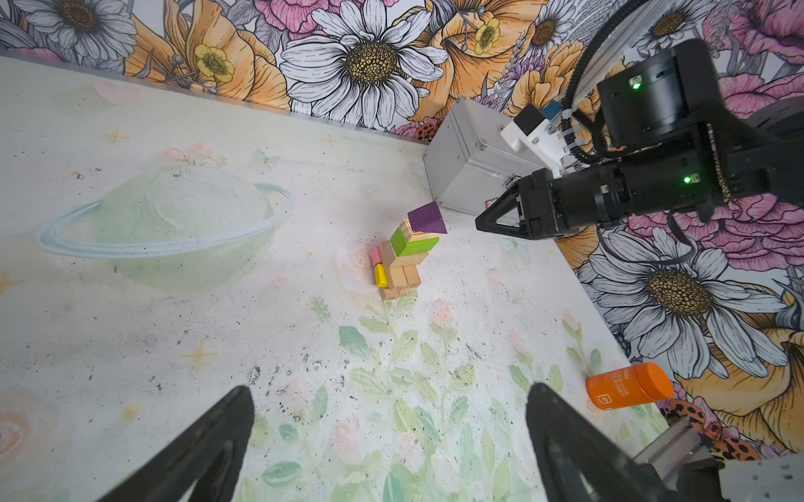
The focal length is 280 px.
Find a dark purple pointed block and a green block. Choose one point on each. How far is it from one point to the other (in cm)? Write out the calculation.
Dark purple pointed block: pixel (425, 218), depth ≈ 37.4 cm
Green block: pixel (406, 248), depth ≈ 38.6 cm
Difference in the image plane ≈ 4.5 cm
Depth difference = 38.6 - 37.4 = 1.2 cm
Total distance = sqrt(difference in the image plane^2 + depth difference^2) = sqrt(4.5^2 + 1.2^2) = 4.7 cm
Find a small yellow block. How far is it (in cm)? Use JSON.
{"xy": [381, 276], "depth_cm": 42.6}
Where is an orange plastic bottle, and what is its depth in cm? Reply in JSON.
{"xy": [632, 385], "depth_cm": 45.5}
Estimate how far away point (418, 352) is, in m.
0.416
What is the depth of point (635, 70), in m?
0.228
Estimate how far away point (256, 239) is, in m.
0.404
